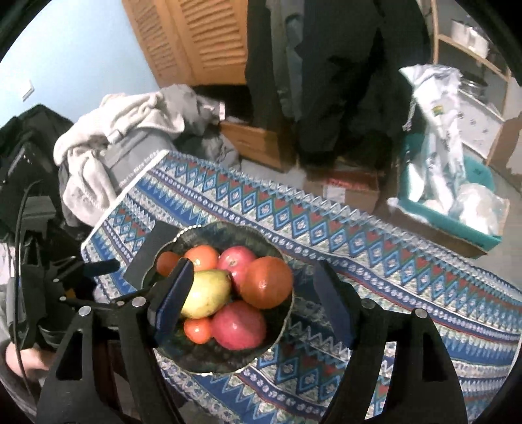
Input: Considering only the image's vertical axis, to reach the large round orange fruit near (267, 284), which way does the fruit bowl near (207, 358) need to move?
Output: up
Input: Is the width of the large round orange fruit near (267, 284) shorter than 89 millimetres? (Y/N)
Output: Y
